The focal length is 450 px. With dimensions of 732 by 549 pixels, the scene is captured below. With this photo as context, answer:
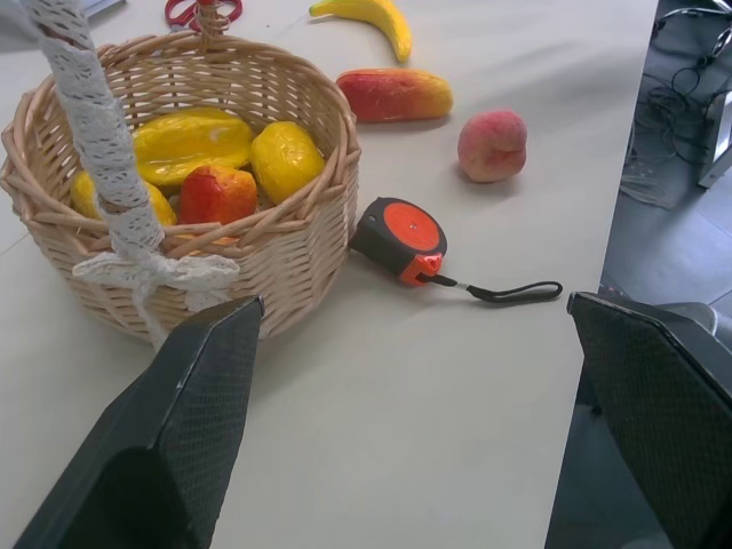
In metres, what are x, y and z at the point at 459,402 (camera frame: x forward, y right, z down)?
(0.271, 0.058, 0.075)

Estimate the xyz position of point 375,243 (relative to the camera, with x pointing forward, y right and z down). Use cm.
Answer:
(29.6, 0.9, -2.2)

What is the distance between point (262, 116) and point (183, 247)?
18.9 cm

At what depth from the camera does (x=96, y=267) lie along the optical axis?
0.640ft

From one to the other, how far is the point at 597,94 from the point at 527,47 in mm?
113

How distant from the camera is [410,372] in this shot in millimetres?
281

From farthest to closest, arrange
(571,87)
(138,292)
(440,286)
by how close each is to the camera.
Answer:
(571,87) > (440,286) > (138,292)

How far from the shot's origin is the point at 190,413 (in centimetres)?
6.3

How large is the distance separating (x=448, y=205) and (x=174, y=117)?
0.725 feet

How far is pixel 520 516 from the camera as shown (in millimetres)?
235

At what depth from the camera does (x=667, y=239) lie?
50.30 inches

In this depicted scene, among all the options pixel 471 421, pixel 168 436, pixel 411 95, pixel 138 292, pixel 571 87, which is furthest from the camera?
pixel 571 87

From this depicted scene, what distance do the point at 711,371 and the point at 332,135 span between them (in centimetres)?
26.9

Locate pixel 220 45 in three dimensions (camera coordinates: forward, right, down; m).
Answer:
(0.318, -0.100, -0.164)

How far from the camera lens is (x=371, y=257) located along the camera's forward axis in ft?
1.00

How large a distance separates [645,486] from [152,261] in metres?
0.18

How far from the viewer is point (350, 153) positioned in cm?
25.4

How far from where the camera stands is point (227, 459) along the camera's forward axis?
0.08 metres

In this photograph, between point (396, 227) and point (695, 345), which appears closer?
point (695, 345)

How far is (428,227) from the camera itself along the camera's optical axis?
316 millimetres

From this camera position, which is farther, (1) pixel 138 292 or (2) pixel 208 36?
(2) pixel 208 36

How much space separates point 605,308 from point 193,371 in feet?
0.25

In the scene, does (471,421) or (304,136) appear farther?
(304,136)
